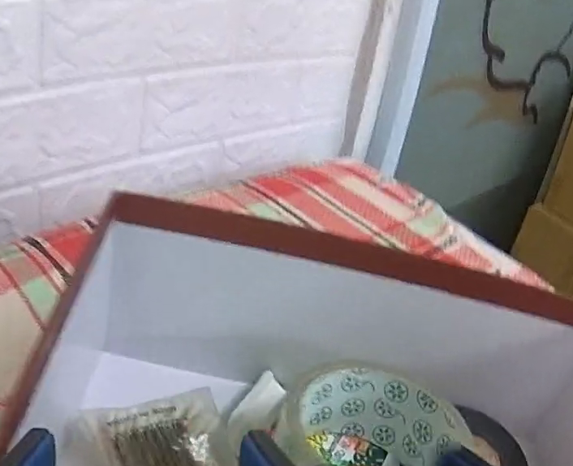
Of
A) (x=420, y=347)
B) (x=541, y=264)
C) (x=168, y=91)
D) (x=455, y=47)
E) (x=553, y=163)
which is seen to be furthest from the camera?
(x=553, y=163)

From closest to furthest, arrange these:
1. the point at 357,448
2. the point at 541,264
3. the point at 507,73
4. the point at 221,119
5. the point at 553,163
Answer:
the point at 357,448
the point at 221,119
the point at 507,73
the point at 541,264
the point at 553,163

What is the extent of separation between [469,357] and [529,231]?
993mm

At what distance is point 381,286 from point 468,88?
2.254ft

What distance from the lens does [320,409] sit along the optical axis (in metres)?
0.28

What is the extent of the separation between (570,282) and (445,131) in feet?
1.68

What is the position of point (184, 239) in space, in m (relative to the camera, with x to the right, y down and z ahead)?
(-0.048, 0.003, 0.286)

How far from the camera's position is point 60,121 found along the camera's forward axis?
0.43 m

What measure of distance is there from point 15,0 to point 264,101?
0.28 metres

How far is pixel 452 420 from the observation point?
26.4 cm

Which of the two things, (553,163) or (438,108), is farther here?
(553,163)

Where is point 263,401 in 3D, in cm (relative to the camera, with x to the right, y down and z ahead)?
(-1.1, 9.0, 31.8)

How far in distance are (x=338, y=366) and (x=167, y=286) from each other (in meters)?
0.09

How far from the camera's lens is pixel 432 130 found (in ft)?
2.83

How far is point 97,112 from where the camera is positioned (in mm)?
451

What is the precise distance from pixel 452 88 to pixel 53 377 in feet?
2.55

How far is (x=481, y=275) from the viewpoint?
0.992 feet

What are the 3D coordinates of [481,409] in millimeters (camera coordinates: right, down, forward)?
(123, 102, 345)

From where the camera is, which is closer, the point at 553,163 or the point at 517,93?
the point at 517,93

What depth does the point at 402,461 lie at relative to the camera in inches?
11.24

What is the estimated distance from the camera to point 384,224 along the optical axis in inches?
20.89

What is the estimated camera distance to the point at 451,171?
99.4cm

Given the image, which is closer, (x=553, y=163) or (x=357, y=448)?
(x=357, y=448)
